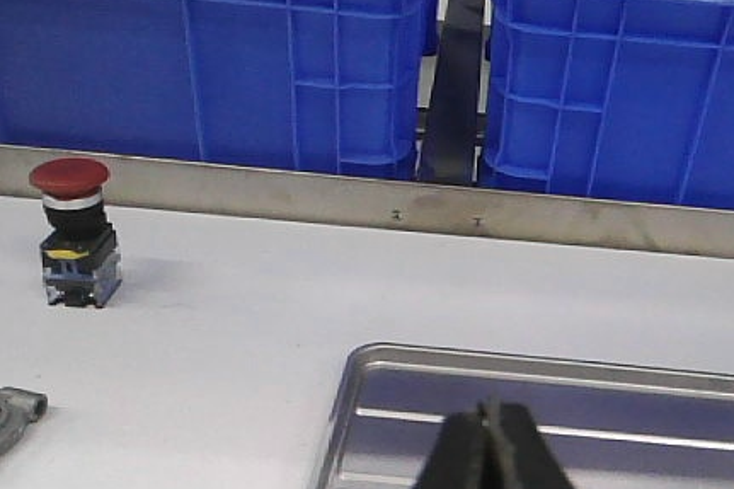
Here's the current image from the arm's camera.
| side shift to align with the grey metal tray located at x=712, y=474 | 10.6 centimeters right. |
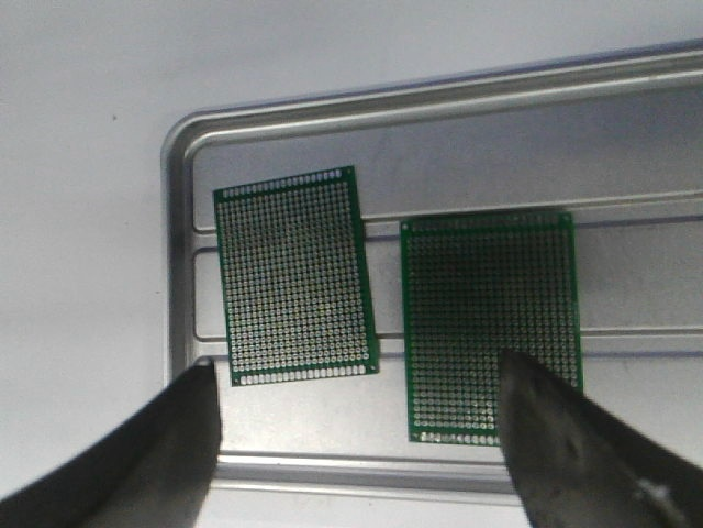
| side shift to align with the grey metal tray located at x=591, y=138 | 8.3 centimeters right. |
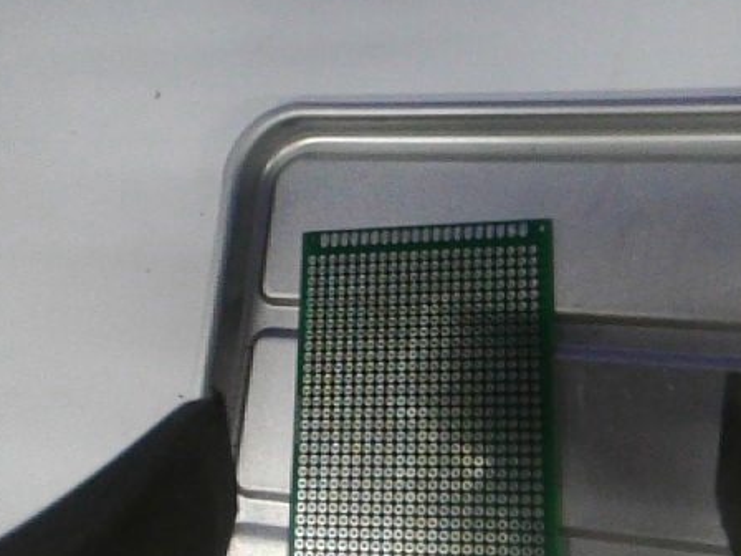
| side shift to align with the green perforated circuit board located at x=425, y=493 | 1.1 centimeters left. |
